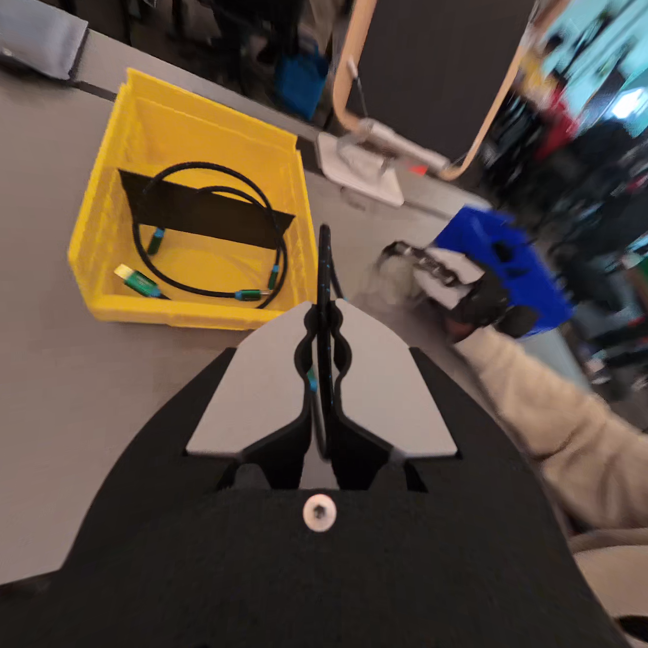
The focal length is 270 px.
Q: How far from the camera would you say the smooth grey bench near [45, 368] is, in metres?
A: 0.244
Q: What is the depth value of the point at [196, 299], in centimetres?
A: 33.4
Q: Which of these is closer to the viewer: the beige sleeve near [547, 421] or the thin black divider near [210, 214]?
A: thin black divider
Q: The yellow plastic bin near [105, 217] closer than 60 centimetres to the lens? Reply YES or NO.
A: YES
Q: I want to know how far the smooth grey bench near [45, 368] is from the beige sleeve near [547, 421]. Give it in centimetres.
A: 68.7
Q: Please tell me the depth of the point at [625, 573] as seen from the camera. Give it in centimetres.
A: 31.8
